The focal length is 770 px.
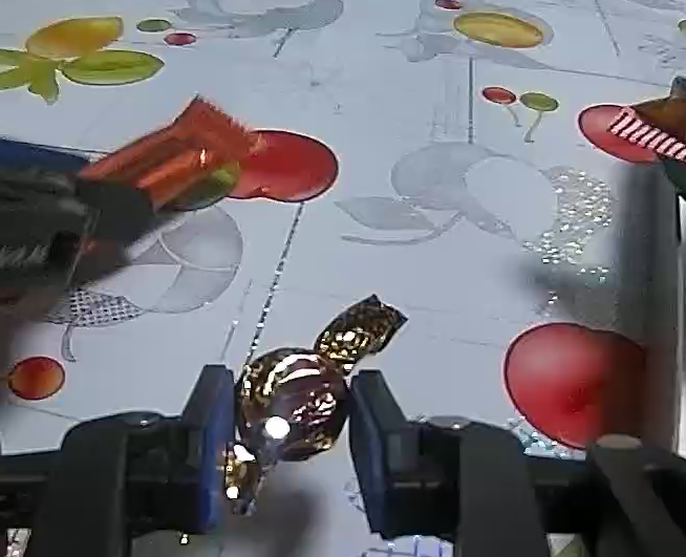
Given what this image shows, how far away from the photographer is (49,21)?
0.417m

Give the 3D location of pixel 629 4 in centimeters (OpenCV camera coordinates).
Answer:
(20.4, -18.6, 49.7)

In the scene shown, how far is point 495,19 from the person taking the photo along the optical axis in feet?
1.474

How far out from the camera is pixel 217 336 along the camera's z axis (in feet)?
0.764

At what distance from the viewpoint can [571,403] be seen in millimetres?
220

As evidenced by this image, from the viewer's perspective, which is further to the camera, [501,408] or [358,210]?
[358,210]

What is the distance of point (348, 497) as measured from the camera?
19.2 centimetres

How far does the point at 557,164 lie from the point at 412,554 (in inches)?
7.80

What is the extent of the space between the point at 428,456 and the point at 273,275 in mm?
158

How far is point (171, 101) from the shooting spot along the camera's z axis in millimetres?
345

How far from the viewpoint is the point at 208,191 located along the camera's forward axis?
0.287 m

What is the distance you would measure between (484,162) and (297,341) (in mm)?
131

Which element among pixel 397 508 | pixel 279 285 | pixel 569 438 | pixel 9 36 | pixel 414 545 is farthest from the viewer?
pixel 9 36

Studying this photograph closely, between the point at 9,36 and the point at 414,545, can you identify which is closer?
the point at 414,545

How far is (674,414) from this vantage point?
16.6 cm

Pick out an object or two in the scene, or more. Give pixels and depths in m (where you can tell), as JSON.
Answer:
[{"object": "tray", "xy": [664, 295]}, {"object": "bar", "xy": [184, 153], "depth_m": 0.252}, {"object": "gold-brown twist-wrapped candy", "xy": [303, 391], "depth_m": 0.139}]

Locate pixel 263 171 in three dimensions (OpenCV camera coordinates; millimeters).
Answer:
(-31, -42, 304)

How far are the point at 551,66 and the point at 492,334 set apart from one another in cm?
21.8
